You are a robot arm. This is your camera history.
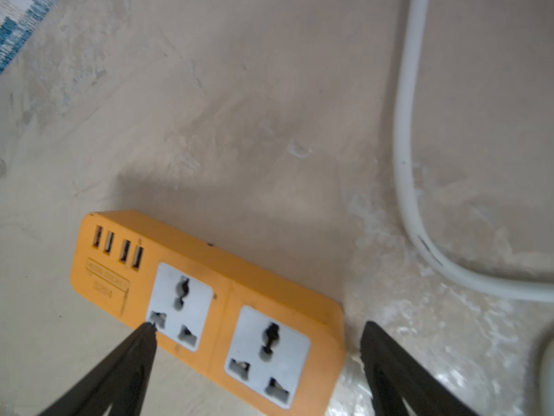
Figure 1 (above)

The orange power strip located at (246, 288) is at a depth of 11 cm.
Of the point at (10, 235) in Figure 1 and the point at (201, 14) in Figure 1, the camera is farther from the point at (10, 235) in Figure 1.
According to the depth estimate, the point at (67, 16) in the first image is 18 cm from the camera.
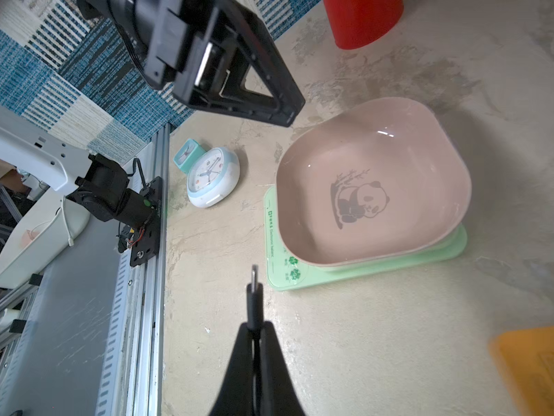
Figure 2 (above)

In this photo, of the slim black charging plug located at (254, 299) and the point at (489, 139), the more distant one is the point at (489, 139).
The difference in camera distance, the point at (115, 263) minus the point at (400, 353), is 28 cm.
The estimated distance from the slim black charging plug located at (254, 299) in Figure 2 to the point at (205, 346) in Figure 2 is 25 cm.
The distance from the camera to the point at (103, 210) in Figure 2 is 39 cm.
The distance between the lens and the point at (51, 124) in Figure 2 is 59 cm.
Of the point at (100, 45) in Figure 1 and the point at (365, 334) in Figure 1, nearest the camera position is the point at (365, 334) in Figure 1.
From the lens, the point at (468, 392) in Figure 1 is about 12 cm away.
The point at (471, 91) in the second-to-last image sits 12 cm from the camera.
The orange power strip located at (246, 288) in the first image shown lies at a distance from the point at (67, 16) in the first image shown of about 26 cm.
